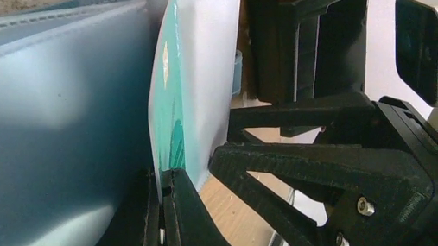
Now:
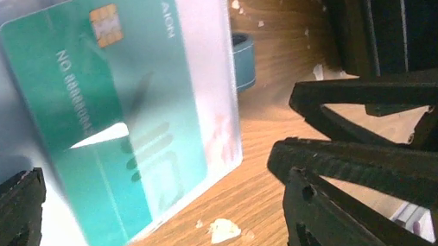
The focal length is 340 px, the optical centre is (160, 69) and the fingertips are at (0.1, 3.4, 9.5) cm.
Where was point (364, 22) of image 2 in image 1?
[290, 54]
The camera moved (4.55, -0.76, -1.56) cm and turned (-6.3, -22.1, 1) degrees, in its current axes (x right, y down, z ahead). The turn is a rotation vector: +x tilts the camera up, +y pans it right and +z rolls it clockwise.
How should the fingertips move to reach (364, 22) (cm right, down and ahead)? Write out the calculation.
In image 1: (290, 54)
Lens distortion: small
With the camera's turn undone = (290, 54) rotated by (6.3, 22.1, -1) degrees = (480, 2)
Disparity in x = 480 - 364 = 116 px
Pixels from centre = 480 - 160 = 320 px
Depth = (focal length * move right - pixels from centre * move ahead) / disparity = (340 * 4.55 - 320 * (-1.56)) / 116 = (1547 - (-499.2)) / 116 = 2046.2 / 116 = 17.6 cm
Right of the camera = (x - centre x) * depth / focal length = (364 - 160) * 17.6 / 340 = 10.6 cm
Down from the camera = (y - centre y) * depth / focal length = (22 - 69) * 17.6 / 340 = -2.4 cm
From the fingertips = (right, down, depth) - fingertips = (10.6, -2.4, 17.6) - (0.1, 3.4, 9.5) = (10.5, -5.8, 8.1) cm
Between the fingers? no
